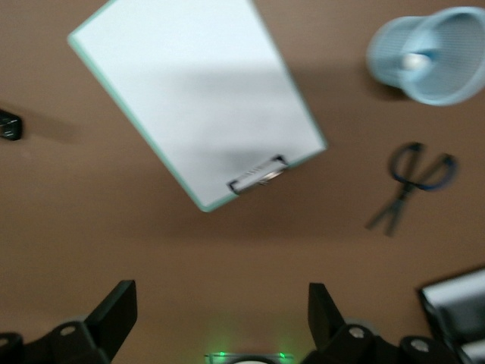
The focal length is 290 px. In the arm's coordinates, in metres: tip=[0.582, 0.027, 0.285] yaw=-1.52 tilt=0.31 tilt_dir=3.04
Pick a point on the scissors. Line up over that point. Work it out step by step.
Scissors: pixel (412, 182)
Where the gripper would land: (244, 141)
Gap right in the image ≈ 0.262 m
Gap up in the image ≈ -0.066 m
Image right, in the arm's axes = (cos(yaw), sin(yaw)) = (cos(-1.52), sin(-1.52)) = (0.051, -0.999)
Image up, in the arm's axes = (-sin(yaw), cos(yaw)) = (0.999, 0.051)
Move = gap right × image right + gap up × image up = 0.262 × (0.051, -0.999) + (-0.066) × (0.999, 0.051) = (-0.053, -0.265) m
New position = tip + move = (0.582, 0.027) + (-0.053, -0.265) = (0.529, -0.238) m
Distance to move = √((-0.053)² + (-0.265)²) = 0.270 m
Lined up before the move (within 0.02 m)? 0.270 ≥ 0.02, so no
